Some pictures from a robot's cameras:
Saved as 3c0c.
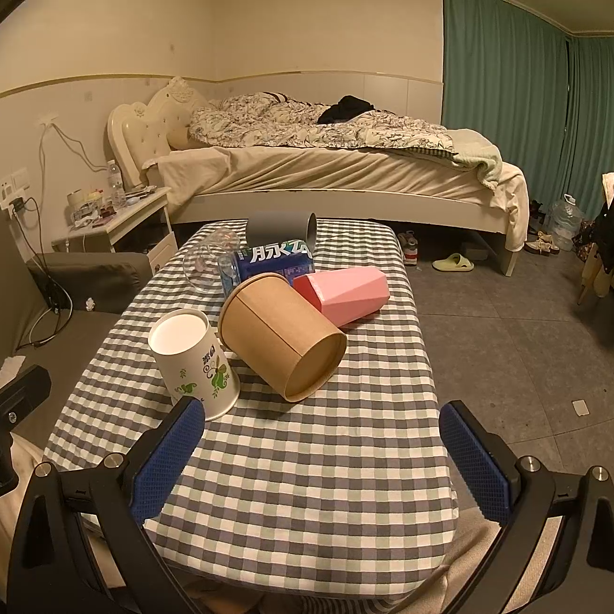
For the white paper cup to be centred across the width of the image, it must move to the right.
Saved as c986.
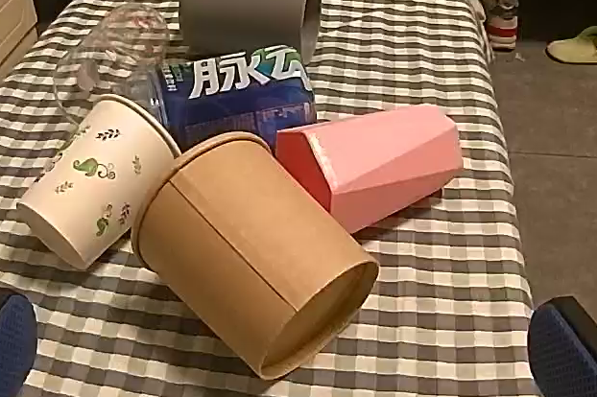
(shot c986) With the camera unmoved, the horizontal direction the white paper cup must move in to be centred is right.
